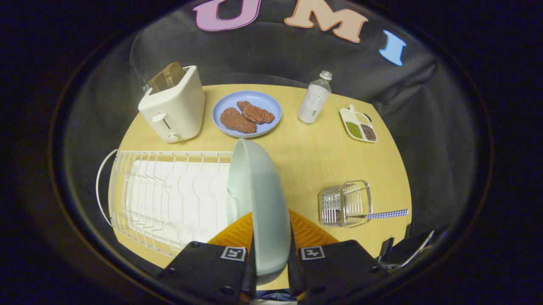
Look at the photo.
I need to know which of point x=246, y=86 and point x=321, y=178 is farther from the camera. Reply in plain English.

It's point x=246, y=86.

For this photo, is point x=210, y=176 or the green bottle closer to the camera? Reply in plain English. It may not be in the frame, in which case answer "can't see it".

can't see it

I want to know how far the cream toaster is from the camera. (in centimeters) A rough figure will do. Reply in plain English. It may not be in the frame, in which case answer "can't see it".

Its depth is about 21 centimeters.

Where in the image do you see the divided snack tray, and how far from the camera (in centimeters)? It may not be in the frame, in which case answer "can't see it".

x=359, y=125, 43 centimeters

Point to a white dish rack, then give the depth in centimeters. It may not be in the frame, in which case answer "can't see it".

x=170, y=199, 24 centimeters

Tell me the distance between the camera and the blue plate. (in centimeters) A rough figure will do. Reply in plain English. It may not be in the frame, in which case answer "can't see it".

The blue plate sits about 37 centimeters away.

